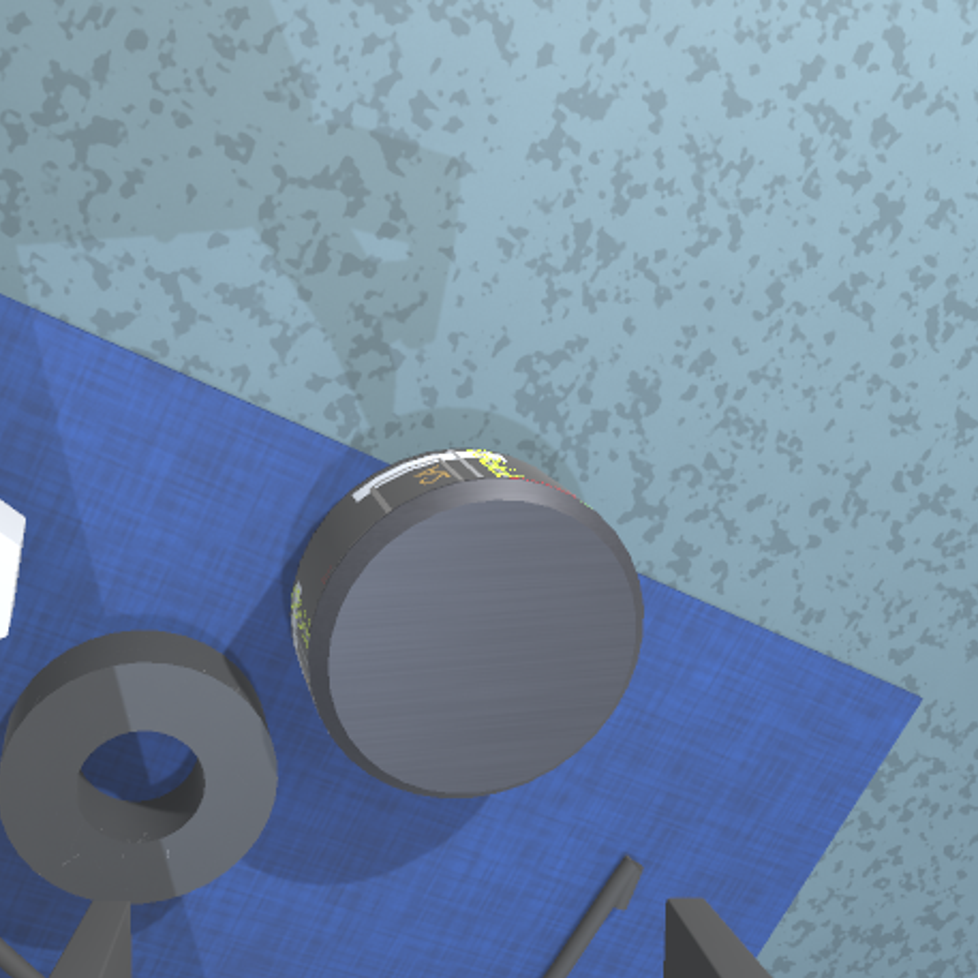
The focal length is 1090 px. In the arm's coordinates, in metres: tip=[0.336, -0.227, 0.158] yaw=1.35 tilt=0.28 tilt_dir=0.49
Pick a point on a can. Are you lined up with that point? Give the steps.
Can: pixel (465, 623)
Where the gripper would land: (260, 570)
Error right in the image ≈ 0.044 m
Error up in the image ≈ -0.003 m
Image right, in the arm's axes = (cos(yaw), sin(yaw)) = (cos(1.35), sin(1.35)) = (0.219, 0.976)
Image up, in the arm's axes = (-sin(yaw), cos(yaw)) = (-0.976, 0.219)
Move = error right × image right + error up × image up = 0.044 × (0.219, 0.976) + (-0.003) × (-0.976, 0.219) = (0.013, 0.042) m
Target = tip + move = (0.336, -0.227) + (0.013, 0.042) = (0.349, -0.185) m
Distance to move = √(0.013² + 0.042²) = 0.044 m
Lined up (within 0.02 m)? 0.044 ≥ 0.02, so no
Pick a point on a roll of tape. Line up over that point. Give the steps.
Roll of tape: pixel (135, 833)
Where the gripper would land: (260, 570)
Error right in the image ≈ -0.036 m
Error up in the image ≈ -0.064 m
Image right, in the arm's axes = (cos(yaw), sin(yaw)) = (cos(1.35), sin(1.35)) = (0.219, 0.976)
Image up, in the arm's axes = (-sin(yaw), cos(yaw)) = (-0.976, 0.219)
Move = error right × image right + error up × image up = -0.036 × (0.219, 0.976) + (-0.064) × (-0.976, 0.219) = (0.055, -0.049) m
Target = tip + move = (0.336, -0.227) + (0.055, -0.049) = (0.391, -0.276) m
Distance to move = √(0.055² + (-0.049)²) = 0.074 m
Lined up before the move (within 0.02 m)? 0.074 ≥ 0.02, so no
